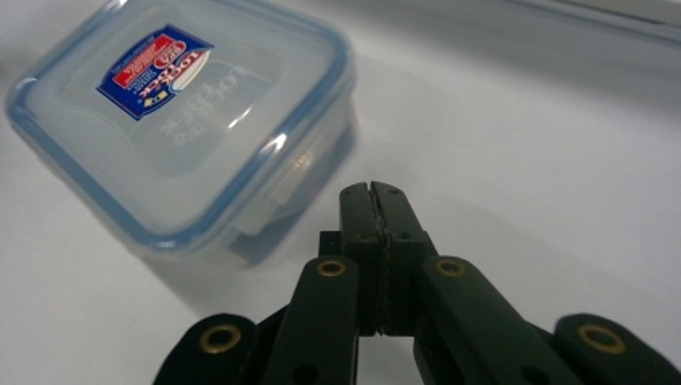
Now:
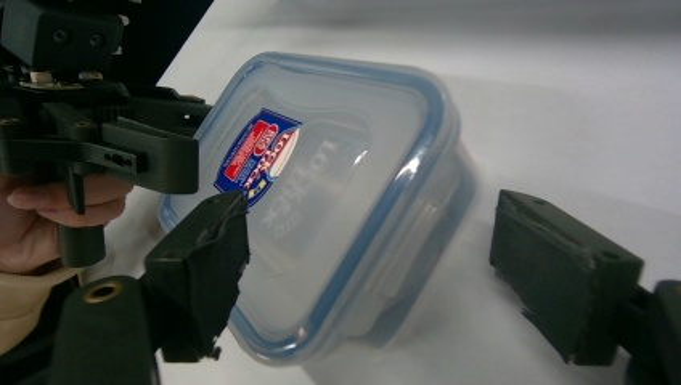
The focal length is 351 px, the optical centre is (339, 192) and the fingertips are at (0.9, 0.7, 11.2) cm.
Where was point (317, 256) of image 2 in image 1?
[218, 162]
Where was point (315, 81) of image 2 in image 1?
[230, 12]
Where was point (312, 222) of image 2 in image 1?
[215, 134]
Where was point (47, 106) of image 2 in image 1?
out of view
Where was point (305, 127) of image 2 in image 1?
[217, 50]
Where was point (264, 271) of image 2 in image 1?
[157, 174]
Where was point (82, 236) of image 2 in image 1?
out of view
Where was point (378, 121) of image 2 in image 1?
[289, 59]
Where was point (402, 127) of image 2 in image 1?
[309, 69]
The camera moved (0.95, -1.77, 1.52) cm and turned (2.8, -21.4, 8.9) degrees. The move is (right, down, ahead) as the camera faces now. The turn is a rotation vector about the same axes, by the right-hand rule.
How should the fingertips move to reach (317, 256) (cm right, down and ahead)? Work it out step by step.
Same point in image 1: (218, 162)
Lens distortion: small
With the camera's turn undone = (218, 162) rotated by (-2.8, 21.4, -8.9) degrees = (352, 189)
Parallax in y = 189 − 256 = -67 px
Pixels from centre = 189 − 192 = -3 px
Depth = (focal length × move down − pixels from centre × move ahead) / parallax = (351 × (-1.77) − (-3) × 1.52) / (-67) = (-621.27 − (-4.56)) / (-67) = -616.71 / (-67) = 9.2 cm
Right of the camera = (x − centre x) × depth / focal length = (317 − 339) × 9.2 / 351 = -0.6 cm
Down from the camera = (y − centre y) × depth / focal length = (256 − 192) × 9.2 / 351 = 1.7 cm
From the fingertips = (right, down, depth) − fingertips = (-0.6, 1.7, 9.2) − (0.9, 0.7, 11.2) = (-1.5, 1.0, -2.0) cm
Would closing now pinch that exact spot? yes
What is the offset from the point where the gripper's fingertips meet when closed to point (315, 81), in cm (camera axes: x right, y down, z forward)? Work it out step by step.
Same point in image 1: (230, 12)
Lens distortion: small
With the camera's turn undone = (230, 12) rotated by (-2.8, 21.4, -8.9) degrees = (342, 50)
Parallax in y = 50 − 81 = -31 px
Pixels from centre = 50 − 192 = -142 px
Depth = (focal length × move down − pixels from centre × move ahead) / parallax = (351 × (-1.77) − (-142) × 1.52) / (-31) = (-621.27 − (-215.84)) / (-31) = -405.43 / (-31) = 13.1 cm
Right of the camera = (x − centre x) × depth / focal length = (315 − 339) × 13.1 / 351 = -0.9 cm
Down from the camera = (y − centre y) × depth / focal length = (81 − 192) × 13.1 / 351 = -4.1 cm
From the fingertips = (right, down, depth) − fingertips = (-0.9, -4.1, 13.1) − (0.9, 0.7, 11.2) = (-1.8, -4.8, 1.9) cm
Would closing now pinch that exact spot? no
